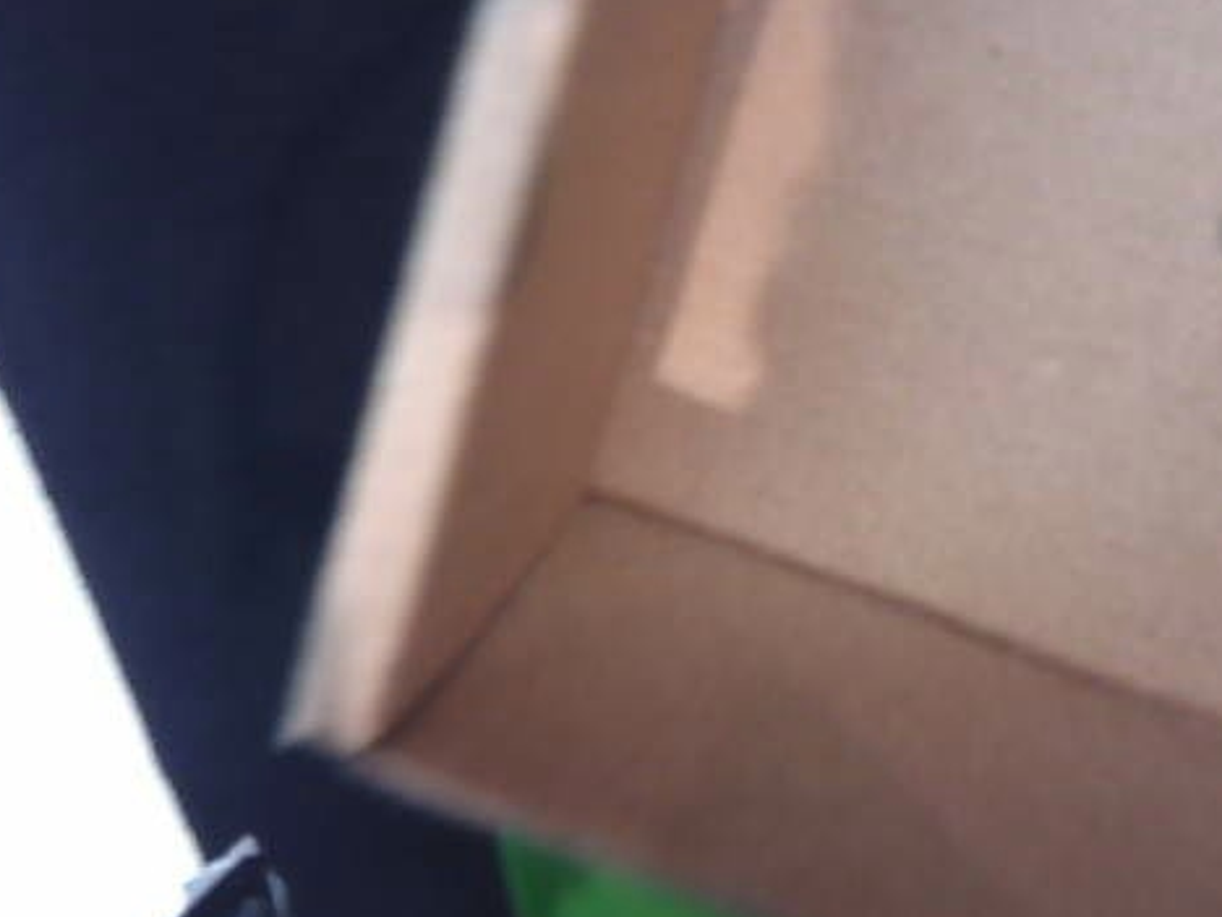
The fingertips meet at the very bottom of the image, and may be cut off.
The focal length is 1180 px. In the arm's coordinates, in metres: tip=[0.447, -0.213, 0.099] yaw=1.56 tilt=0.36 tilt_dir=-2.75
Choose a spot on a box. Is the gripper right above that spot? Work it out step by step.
Box: at (920, 518)
Spot straight below the gripper: (681, 673)
Offset right in the picture ≈ 0.028 m
Offset up in the picture ≈ 0.021 m
Picture right, in the arm's axes = (cos(yaw), sin(yaw)) = (cos(1.56), sin(1.56)) = (0.011, 1.000)
Picture up, in the arm's axes = (-sin(yaw), cos(yaw)) = (-1.000, 0.011)
Move = offset right · picture right + offset up · picture up = 0.028 · (0.011, 1.000) + 0.021 · (-1.000, 0.011) = (-0.021, 0.028) m
Goal = tip + move = (0.447, -0.213) + (-0.021, 0.028) = (0.426, -0.185) m
Distance to move = √((-0.021)² + 0.028²) = 0.035 m
Lined up (within 0.02 m)? 0.035 ≥ 0.02, so no
